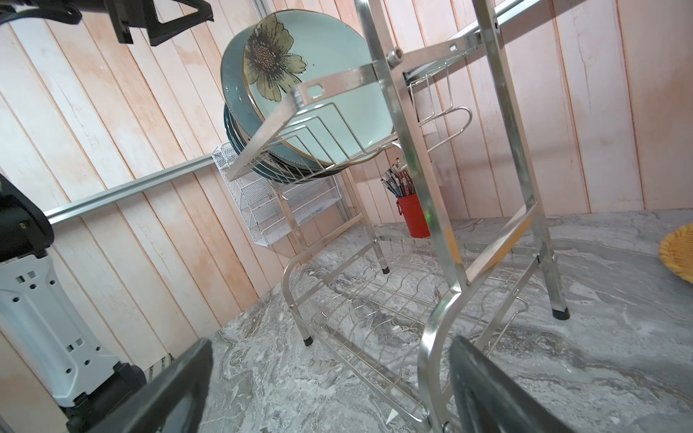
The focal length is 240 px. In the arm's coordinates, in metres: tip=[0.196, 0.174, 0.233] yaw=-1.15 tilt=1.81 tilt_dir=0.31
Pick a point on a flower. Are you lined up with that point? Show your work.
Flower: at (273, 53)
Going straight down, the gripper lands: below the image
Offset right in the image ~ 0.017 m
Offset up in the image ~ 0.233 m
Image right, in the arm's axes = (cos(yaw), sin(yaw)) = (cos(-1.15), sin(-1.15)) = (0.408, -0.913)
Image up, in the arm's axes = (-sin(yaw), cos(yaw)) = (0.913, 0.408)
Move = offset right * image right + offset up * image up = 0.017 * (0.408, -0.913) + 0.233 * (0.913, 0.408) = (0.220, 0.080) m
New position = tip + move = (0.196, 0.174) + (0.220, 0.080) = (0.416, 0.254) m
Distance to move = sqrt(0.220**2 + 0.080**2) = 0.234 m
Lined up (within 0.02 m)? 0.234 >= 0.02, so no
